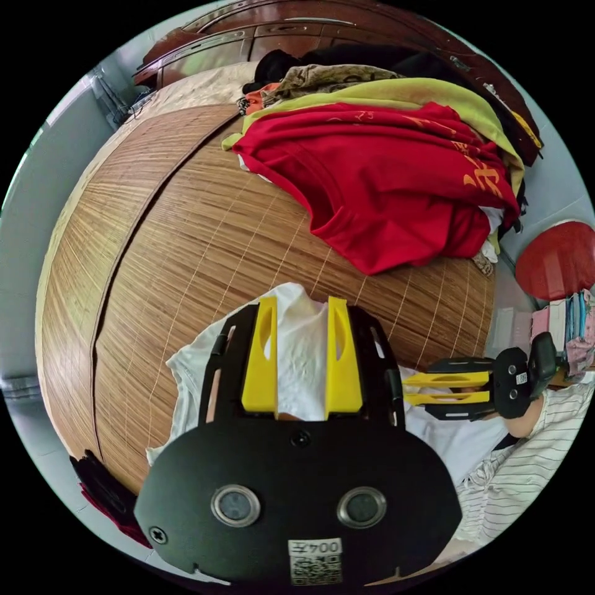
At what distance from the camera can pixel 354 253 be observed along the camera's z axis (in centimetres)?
21.3

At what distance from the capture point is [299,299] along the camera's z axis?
19.4 cm

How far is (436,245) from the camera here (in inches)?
7.45

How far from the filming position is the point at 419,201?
18.5 cm
